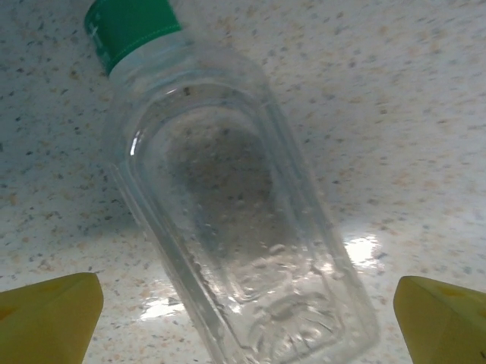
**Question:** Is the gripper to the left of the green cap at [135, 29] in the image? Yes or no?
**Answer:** No.

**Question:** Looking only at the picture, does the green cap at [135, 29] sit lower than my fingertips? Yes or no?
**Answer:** No.

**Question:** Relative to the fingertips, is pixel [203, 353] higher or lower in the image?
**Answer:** Lower.

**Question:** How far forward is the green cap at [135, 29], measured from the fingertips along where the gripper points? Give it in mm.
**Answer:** 31

